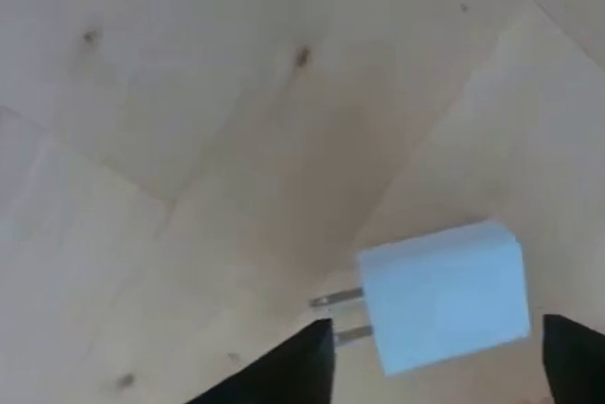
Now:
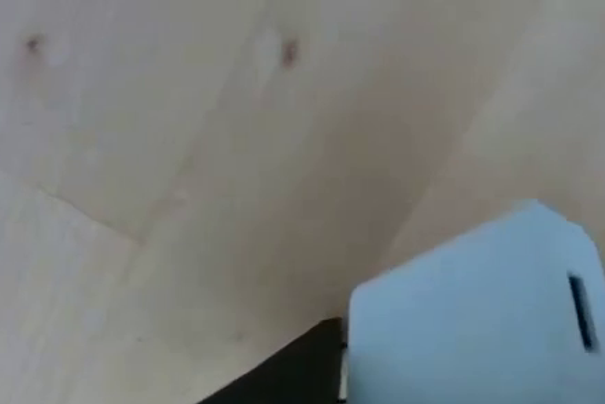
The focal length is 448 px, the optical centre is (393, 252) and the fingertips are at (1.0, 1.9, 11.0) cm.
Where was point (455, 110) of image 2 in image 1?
[426, 112]
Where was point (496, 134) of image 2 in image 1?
[455, 132]
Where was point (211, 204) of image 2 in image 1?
[230, 179]
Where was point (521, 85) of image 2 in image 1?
[477, 95]
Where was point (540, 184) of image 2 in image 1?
[484, 172]
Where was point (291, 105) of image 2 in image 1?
[301, 100]
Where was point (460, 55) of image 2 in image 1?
[434, 69]
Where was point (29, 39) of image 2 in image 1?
[85, 33]
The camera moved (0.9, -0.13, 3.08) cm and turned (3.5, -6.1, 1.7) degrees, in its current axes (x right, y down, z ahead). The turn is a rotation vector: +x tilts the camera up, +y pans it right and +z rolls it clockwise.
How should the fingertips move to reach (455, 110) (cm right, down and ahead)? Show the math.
Match in image 1: (426, 112)
Lens distortion: small
With the camera's turn undone = (426, 112) rotated by (-3.5, 6.1, -1.7) degrees = (470, 138)
Disparity in y = 138 - 110 = 28 px
Pixels from centre = 138 - 252 = -114 px
Depth = (focal length * move down - pixels from centre * move ahead) / disparity = (448 * (-0.13) - (-114) * 3.08) / 28 = (-58.24 - (-351.12)) / 28 = 292.88 / 28 = 10.5 cm
Right of the camera = (x - centre x) * depth / focal length = (455 - 393) * 10.5 / 448 = 1.5 cm
Down from the camera = (y - centre y) * depth / focal length = (110 - 252) * 10.5 / 448 = -3.3 cm
Offset = (right, down, depth) - fingertips = (1.5, -3.3, 10.5) - (1.0, 1.9, 11.0) = (0.5, -5.2, -0.5) cm
Between the fingers? no
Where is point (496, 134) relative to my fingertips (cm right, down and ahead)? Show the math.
Match in image 1: (455, 132)
Lens distortion: small
With the camera's turn undone = (455, 132) rotated by (-3.5, 6.1, -1.7) degrees = (500, 156)
Disparity in y = 156 - 134 = 22 px
Pixels from centre = 156 - 252 = -96 px
Depth = (focal length * move down - pixels from centre * move ahead) / disparity = (448 * (-0.13) - (-96) * 3.08) / 22 = (-58.24 - (-295.68)) / 22 = 237.44 / 22 = 10.8 cm
Right of the camera = (x - centre x) * depth / focal length = (496 - 393) * 10.8 / 448 = 2.5 cm
Down from the camera = (y - centre y) * depth / focal length = (134 - 252) * 10.8 / 448 = -2.8 cm
Offset = (right, down, depth) - fingertips = (2.5, -2.8, 10.8) - (1.0, 1.9, 11.0) = (1.5, -4.7, -0.2) cm
Between the fingers? no
